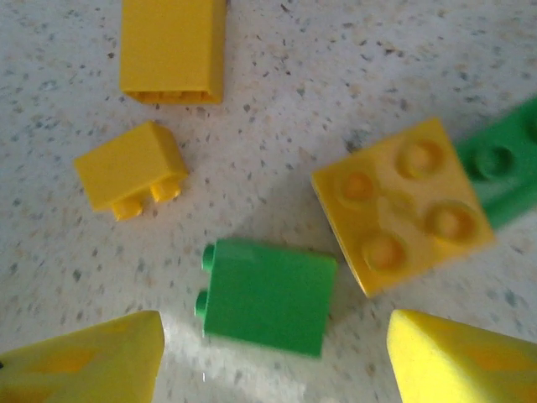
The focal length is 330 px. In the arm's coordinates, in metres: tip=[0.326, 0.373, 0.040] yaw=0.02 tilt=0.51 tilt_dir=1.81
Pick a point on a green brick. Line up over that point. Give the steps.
Green brick: at (267, 295)
Going straight down, the gripper lands at: (277, 317)
Offset right in the picture ≈ -0.003 m
Offset up in the picture ≈ 0.007 m
Picture right, in the arm's axes = (cos(yaw), sin(yaw)) = (cos(0.02), sin(0.02)) = (1.000, 0.020)
Picture up, in the arm's axes = (-sin(yaw), cos(yaw)) = (-0.020, 1.000)
Move = offset right * picture right + offset up * picture up = -0.003 * (1.000, 0.020) + 0.007 * (-0.020, 1.000) = (-0.003, 0.007) m
Target = tip + move = (0.326, 0.373) + (-0.003, 0.007) = (0.323, 0.380) m
Distance to move = sqrt((-0.003)^2 + 0.007^2) = 0.008 m
Lined up to begin with (within 0.02 m)? 0.008 < 0.02, so yes
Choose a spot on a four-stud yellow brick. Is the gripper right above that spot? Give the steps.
Four-stud yellow brick: at (401, 204)
Going straight down, the gripper lands at: (277, 317)
Offset right in the picture ≈ 0.031 m
Offset up in the picture ≈ 0.033 m
Picture right, in the arm's axes = (cos(yaw), sin(yaw)) = (cos(0.02), sin(0.02)) = (1.000, 0.020)
Picture up, in the arm's axes = (-sin(yaw), cos(yaw)) = (-0.020, 1.000)
Move = offset right * picture right + offset up * picture up = 0.031 * (1.000, 0.020) + 0.033 * (-0.020, 1.000) = (0.030, 0.034) m
Target = tip + move = (0.326, 0.373) + (0.030, 0.034) = (0.356, 0.407) m
Distance to move = sqrt(0.030^2 + 0.034^2) = 0.045 m
Lined up (within 0.02 m)? 0.045 >= 0.02, so no
